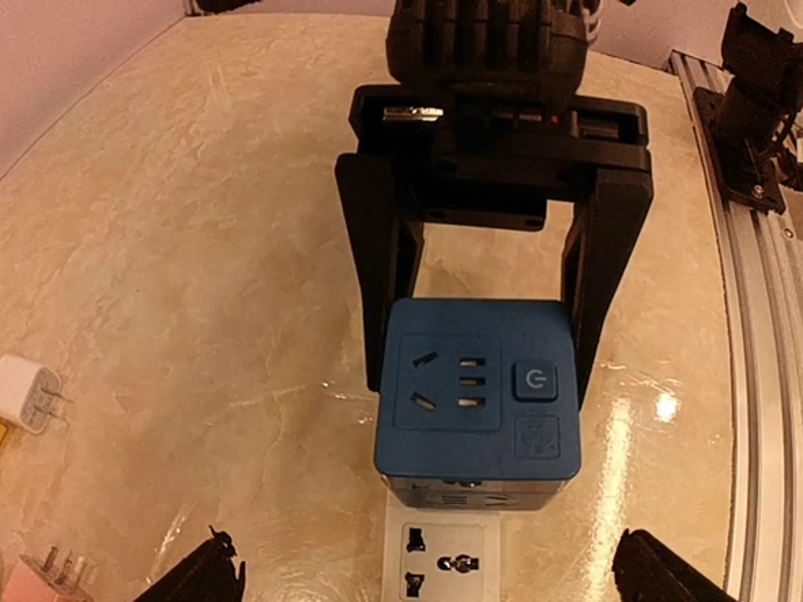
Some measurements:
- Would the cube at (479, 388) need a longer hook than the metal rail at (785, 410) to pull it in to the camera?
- no
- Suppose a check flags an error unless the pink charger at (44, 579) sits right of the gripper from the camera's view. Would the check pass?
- no
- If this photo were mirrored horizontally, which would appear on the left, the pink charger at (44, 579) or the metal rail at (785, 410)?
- the metal rail
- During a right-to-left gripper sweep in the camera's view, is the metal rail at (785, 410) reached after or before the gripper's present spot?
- before
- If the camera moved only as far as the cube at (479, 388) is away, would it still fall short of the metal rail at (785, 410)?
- yes
